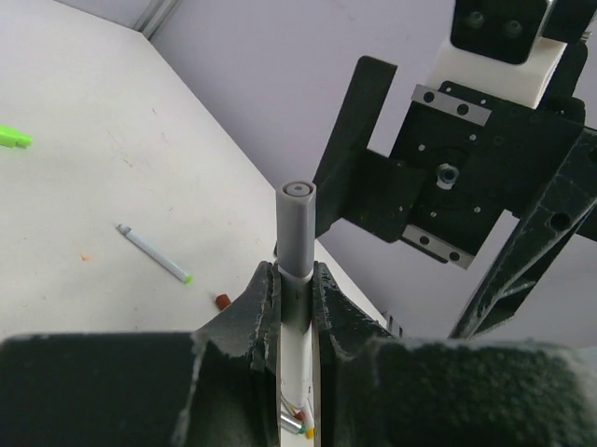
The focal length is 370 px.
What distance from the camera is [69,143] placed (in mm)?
354

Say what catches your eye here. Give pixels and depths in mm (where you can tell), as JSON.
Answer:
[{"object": "uncapped green-tipped pen", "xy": [154, 253], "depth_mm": 338}, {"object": "white-grey pen", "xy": [297, 279], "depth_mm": 121}, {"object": "dark red cap", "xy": [222, 302]}, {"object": "green cap", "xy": [11, 137], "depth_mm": 292}]

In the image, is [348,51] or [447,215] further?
[348,51]

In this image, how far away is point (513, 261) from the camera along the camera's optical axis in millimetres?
159

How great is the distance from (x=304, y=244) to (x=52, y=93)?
15.75 inches

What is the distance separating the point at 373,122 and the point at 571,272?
56.7 cm

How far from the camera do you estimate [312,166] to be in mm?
679

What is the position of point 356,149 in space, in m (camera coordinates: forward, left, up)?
(0.203, -0.032, 0.043)

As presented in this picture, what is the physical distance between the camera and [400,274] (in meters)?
0.69

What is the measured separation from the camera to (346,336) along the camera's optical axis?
76 mm

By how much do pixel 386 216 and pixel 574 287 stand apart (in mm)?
543

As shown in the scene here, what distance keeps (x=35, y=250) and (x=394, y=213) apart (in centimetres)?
25.2

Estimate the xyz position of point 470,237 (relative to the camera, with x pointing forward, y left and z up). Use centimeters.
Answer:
(21.5, -10.2, -0.6)

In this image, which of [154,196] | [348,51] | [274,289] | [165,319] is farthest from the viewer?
[348,51]

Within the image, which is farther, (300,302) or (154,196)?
(154,196)

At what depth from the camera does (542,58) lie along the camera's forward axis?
0.18 m

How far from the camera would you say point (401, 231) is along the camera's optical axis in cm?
22.9

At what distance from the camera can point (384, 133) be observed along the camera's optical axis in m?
0.63
